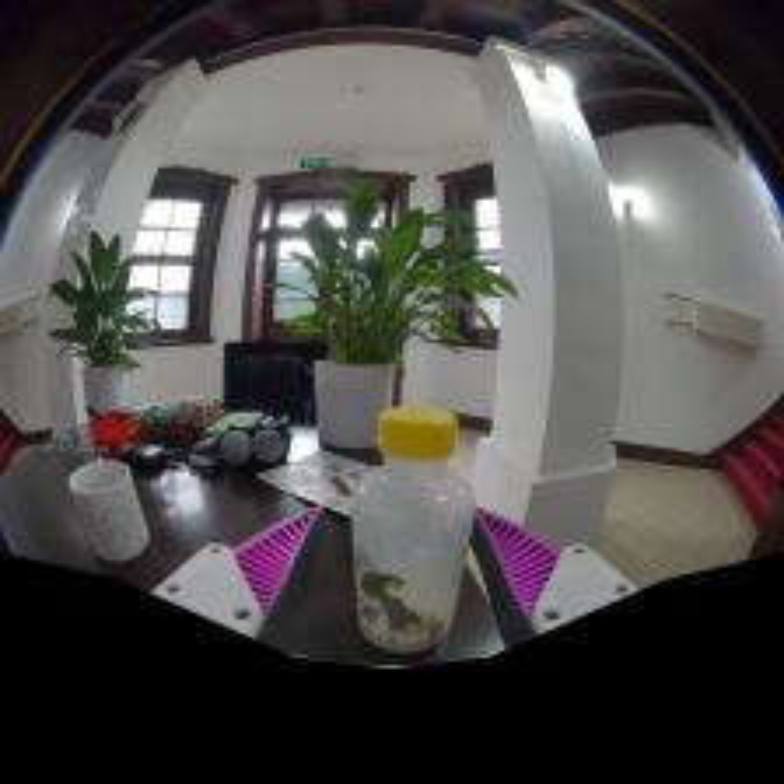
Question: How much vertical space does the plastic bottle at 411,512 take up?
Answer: About 16.9 centimeters.

